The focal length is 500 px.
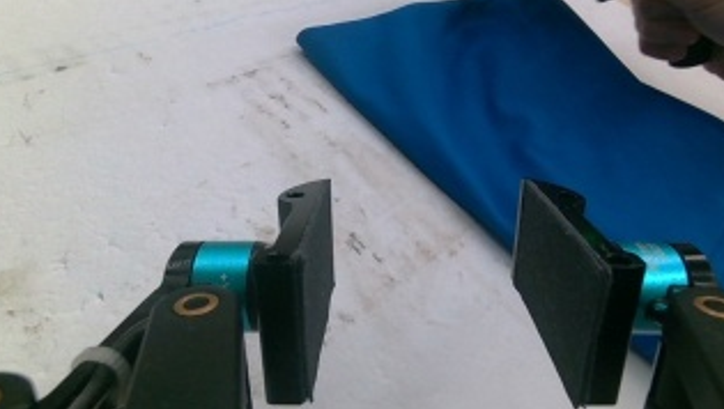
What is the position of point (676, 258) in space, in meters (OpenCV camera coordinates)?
(0.052, 0.009, 0.080)

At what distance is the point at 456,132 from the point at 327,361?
135 millimetres

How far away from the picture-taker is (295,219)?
94mm

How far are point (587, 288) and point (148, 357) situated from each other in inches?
2.59

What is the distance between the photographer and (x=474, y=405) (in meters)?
0.155

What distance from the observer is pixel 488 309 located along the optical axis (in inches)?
7.09

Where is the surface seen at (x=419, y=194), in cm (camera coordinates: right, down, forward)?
(2.4, -0.4, 21.0)

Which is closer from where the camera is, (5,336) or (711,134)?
(5,336)

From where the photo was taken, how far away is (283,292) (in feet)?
0.263

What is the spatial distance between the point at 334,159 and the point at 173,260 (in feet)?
0.429

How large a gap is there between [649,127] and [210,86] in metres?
0.243

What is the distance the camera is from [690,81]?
0.366 meters

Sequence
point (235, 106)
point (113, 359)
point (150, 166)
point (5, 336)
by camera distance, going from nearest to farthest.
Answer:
point (113, 359) < point (5, 336) < point (150, 166) < point (235, 106)

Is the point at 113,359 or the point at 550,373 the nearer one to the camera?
the point at 113,359

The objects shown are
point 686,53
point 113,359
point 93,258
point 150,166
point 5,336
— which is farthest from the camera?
point 686,53

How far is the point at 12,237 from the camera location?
0.504 feet

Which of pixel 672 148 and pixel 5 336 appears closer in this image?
pixel 5 336

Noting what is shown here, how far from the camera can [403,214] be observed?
200 millimetres

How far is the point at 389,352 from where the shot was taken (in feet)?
0.523

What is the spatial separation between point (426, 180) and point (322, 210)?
0.118 metres

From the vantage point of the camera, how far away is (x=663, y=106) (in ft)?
0.982

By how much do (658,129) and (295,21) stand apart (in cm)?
21.7

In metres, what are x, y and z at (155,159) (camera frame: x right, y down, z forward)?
(-0.076, -0.016, 0.187)
